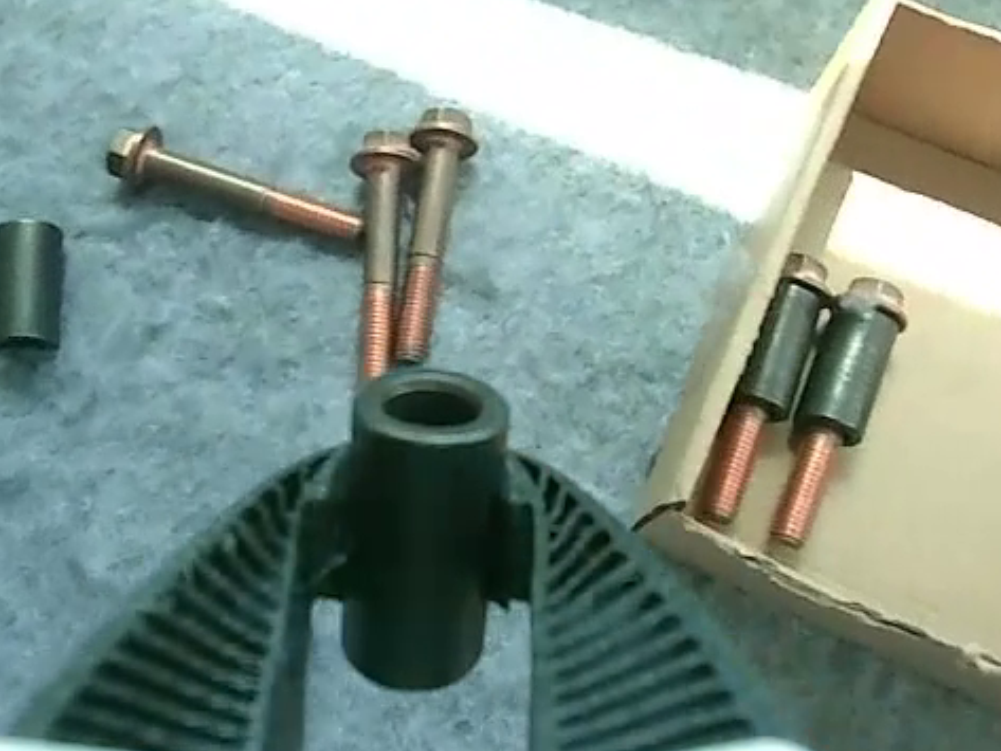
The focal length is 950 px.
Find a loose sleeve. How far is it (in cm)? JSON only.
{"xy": [28, 286], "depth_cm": 25.0}
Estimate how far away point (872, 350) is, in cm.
24.6
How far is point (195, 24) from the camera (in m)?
0.300
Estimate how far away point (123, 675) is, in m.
0.084
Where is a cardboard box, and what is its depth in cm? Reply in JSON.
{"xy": [894, 637], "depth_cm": 20.0}
